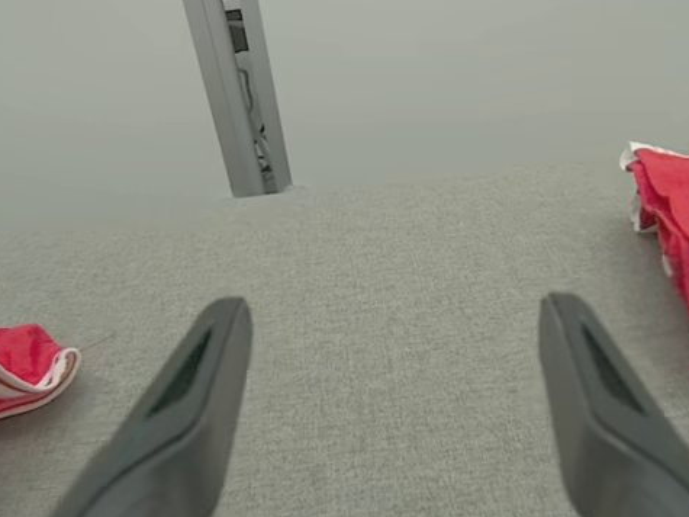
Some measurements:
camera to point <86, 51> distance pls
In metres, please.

around 0.682 metres

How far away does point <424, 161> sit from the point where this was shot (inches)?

around 29.8 inches

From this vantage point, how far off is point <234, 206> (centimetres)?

around 44.4 centimetres

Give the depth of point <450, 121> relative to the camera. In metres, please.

around 0.735 metres

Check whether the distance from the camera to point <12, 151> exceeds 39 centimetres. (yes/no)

yes

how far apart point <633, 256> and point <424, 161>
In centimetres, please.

around 43.9 centimetres

